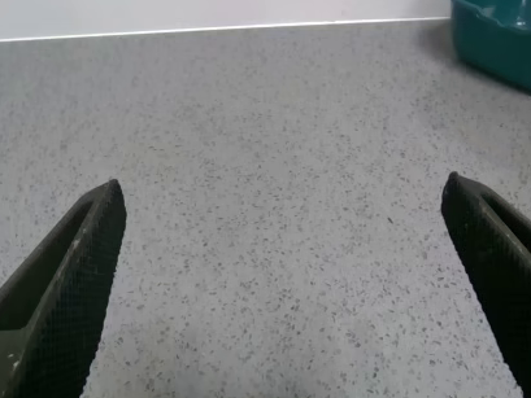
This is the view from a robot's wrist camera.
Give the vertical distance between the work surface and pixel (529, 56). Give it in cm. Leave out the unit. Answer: 4.9
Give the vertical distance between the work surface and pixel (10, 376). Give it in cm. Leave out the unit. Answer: 19.7
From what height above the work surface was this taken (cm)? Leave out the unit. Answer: 26.0
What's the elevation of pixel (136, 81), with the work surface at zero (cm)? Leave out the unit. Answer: 0.0
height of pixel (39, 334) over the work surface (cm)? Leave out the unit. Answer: 19.5
